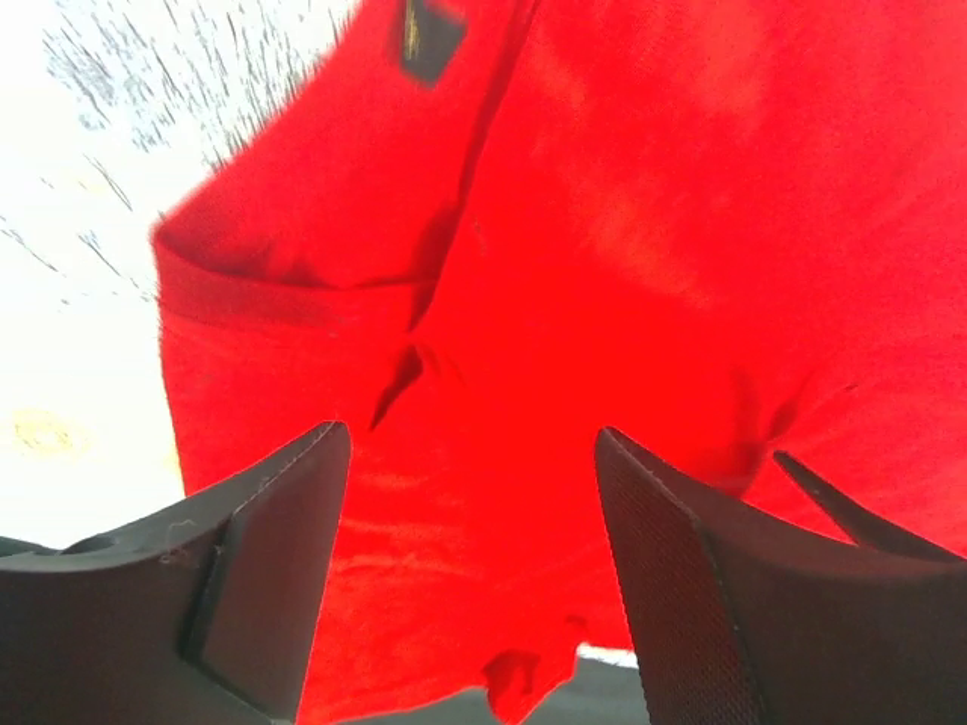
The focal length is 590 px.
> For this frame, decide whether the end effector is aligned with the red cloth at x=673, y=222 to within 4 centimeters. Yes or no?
no
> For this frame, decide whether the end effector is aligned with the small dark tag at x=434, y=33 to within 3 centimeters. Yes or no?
no
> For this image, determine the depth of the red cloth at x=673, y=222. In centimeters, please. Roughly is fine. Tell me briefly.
Looks like 18 centimeters.
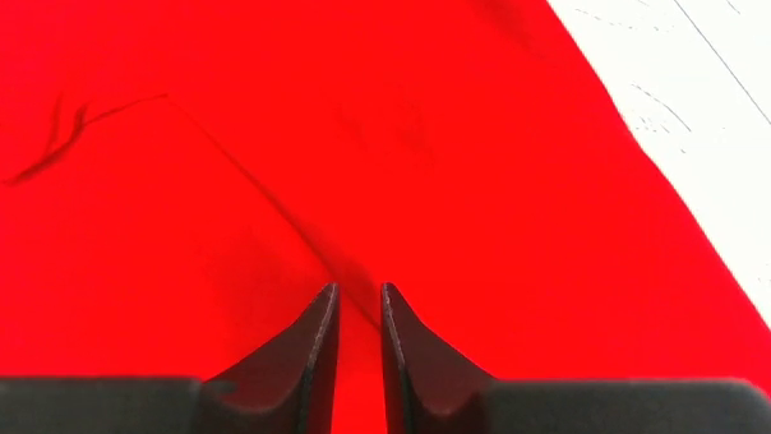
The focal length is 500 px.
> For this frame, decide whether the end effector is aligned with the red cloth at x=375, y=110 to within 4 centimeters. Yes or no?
yes
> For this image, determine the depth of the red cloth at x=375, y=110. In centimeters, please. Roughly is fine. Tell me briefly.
Looks like 16 centimeters.
